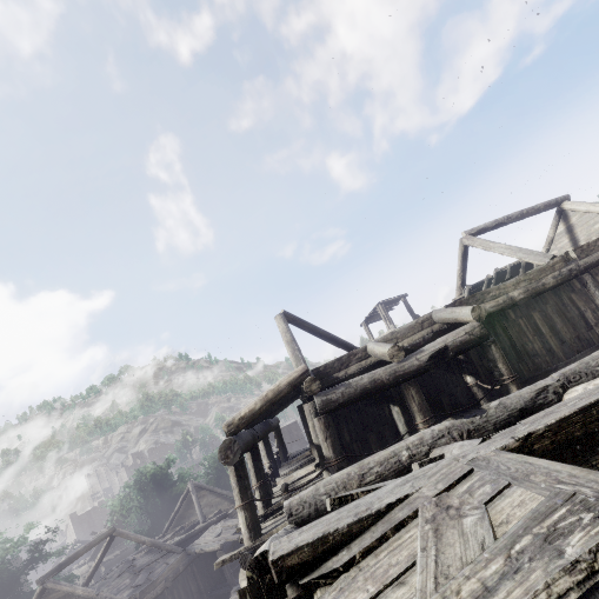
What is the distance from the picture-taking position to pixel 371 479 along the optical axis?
195 inches

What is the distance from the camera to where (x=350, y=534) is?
117 inches

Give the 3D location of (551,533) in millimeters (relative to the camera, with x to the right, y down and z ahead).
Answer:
(1132, 1058, 1584)

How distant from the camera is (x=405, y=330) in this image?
11.4 meters

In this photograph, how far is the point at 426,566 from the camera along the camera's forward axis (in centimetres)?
204

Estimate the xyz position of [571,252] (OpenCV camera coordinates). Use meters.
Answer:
(8.83, -1.47, 11.92)

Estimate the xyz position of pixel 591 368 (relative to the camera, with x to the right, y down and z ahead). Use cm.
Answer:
(431, 105, 531)

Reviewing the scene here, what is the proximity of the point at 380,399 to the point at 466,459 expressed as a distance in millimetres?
7907

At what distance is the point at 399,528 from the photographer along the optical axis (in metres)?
2.75

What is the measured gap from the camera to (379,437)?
10.6m

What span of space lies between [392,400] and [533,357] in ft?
14.8

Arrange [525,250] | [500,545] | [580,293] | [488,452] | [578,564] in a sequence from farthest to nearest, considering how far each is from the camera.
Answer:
1. [525,250]
2. [580,293]
3. [488,452]
4. [500,545]
5. [578,564]

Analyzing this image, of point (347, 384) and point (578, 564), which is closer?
point (578, 564)

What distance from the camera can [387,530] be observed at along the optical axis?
275cm

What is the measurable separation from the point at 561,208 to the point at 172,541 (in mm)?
31568

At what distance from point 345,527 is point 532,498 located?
1499 millimetres

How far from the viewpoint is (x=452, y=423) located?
526 cm

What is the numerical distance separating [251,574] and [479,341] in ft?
25.2

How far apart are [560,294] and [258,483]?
10.9 m

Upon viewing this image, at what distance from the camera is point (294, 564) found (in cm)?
290

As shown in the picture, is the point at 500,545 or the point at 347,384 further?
the point at 347,384

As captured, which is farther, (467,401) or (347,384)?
(467,401)

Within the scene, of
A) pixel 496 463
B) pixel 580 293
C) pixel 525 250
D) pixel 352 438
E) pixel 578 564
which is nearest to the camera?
pixel 578 564
